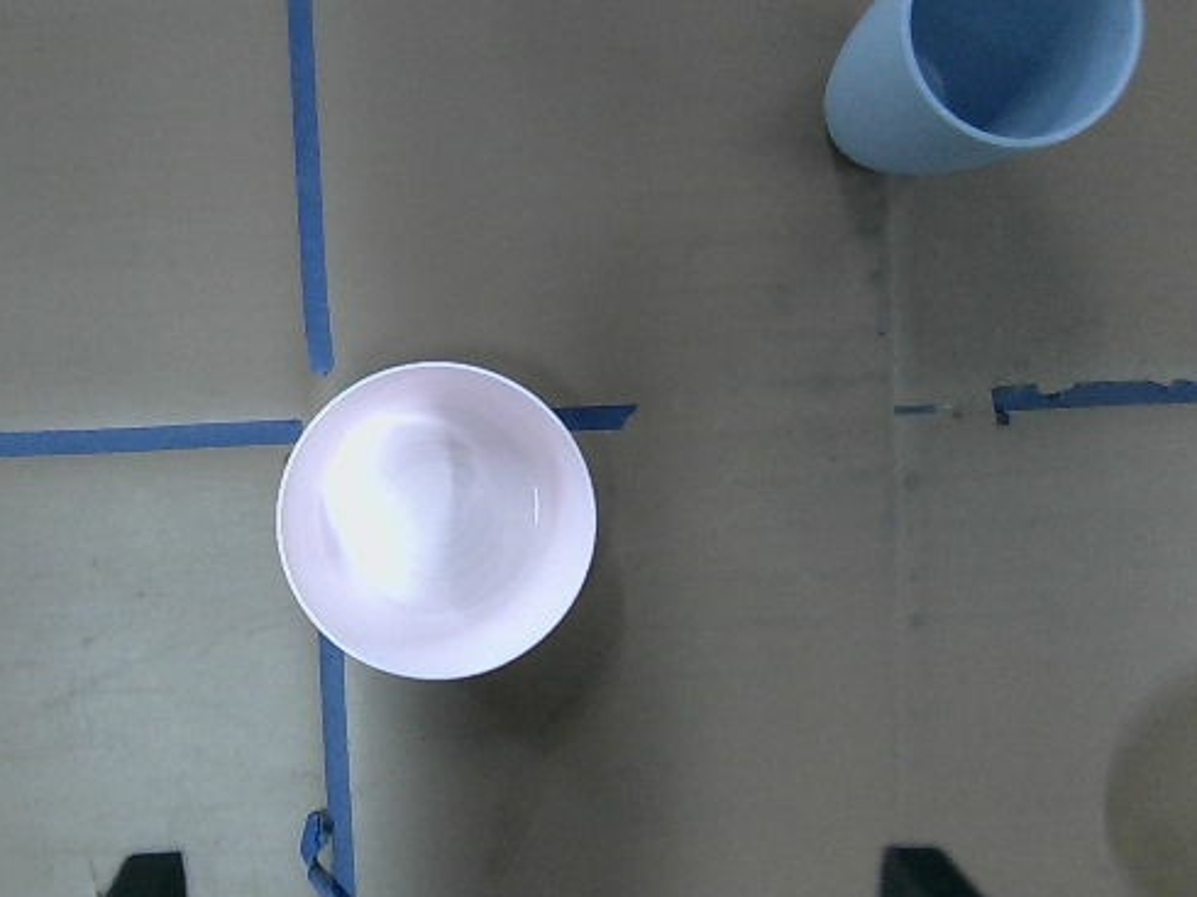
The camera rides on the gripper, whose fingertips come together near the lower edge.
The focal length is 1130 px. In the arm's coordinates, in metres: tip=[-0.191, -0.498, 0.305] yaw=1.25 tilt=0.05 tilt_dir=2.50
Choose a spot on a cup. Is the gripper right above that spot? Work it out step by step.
Cup: pixel (995, 47)
Spot straight below the gripper: (470, 552)
Offset right in the picture ≈ 0.193 m
Offset up in the picture ≈ 0.192 m
Picture right, in the arm's axes = (cos(yaw), sin(yaw)) = (cos(1.25), sin(1.25)) = (0.315, 0.949)
Picture up, in the arm's axes = (-sin(yaw), cos(yaw)) = (-0.949, 0.315)
Move = offset right × picture right + offset up × picture up = 0.193 × (0.315, 0.949) + 0.192 × (-0.949, 0.315) = (-0.121, 0.244) m
Goal = tip + move = (-0.191, -0.498) + (-0.121, 0.244) = (-0.312, -0.254) m
Length of the move = √((-0.121)² + 0.244²) = 0.272 m
Lined up (within 0.02 m)? 0.272 ≥ 0.02, so no
